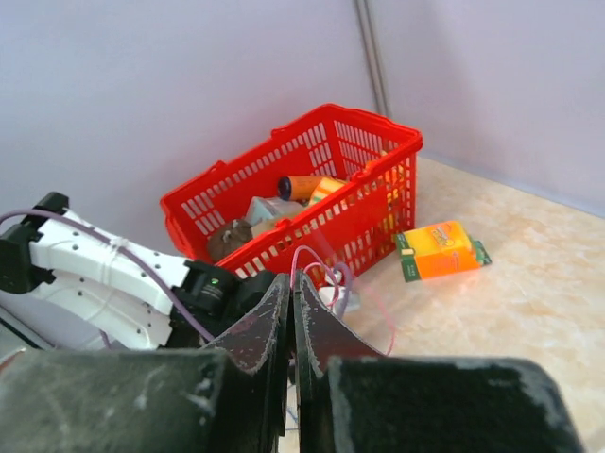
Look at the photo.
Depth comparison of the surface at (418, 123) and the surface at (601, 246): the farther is the surface at (418, 123).
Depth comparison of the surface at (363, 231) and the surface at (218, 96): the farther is the surface at (218, 96).
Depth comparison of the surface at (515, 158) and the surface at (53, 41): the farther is the surface at (515, 158).
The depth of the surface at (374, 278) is 74.1 cm.
